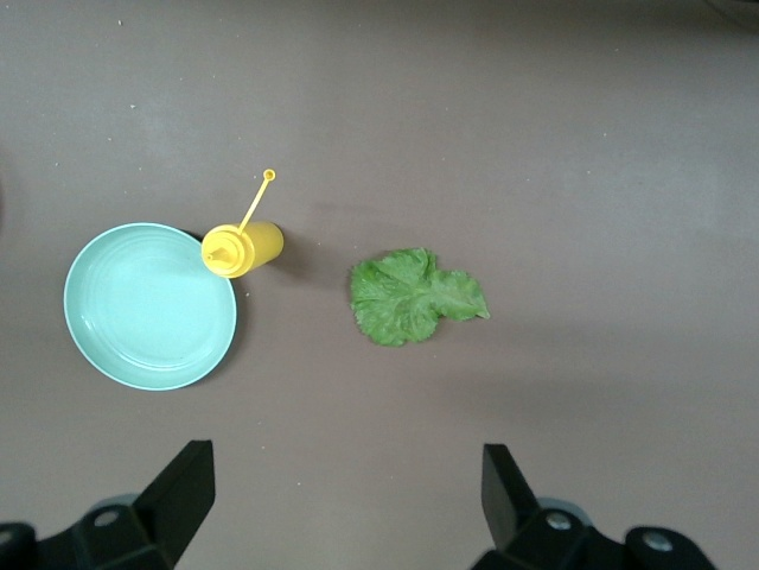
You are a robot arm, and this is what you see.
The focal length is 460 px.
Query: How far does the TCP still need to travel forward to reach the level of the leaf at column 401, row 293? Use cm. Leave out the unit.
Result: 38.7
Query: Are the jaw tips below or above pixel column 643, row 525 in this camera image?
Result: above
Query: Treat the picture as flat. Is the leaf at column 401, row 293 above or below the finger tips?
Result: above
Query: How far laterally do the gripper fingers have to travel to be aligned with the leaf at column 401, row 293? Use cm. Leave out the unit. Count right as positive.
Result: 3.7
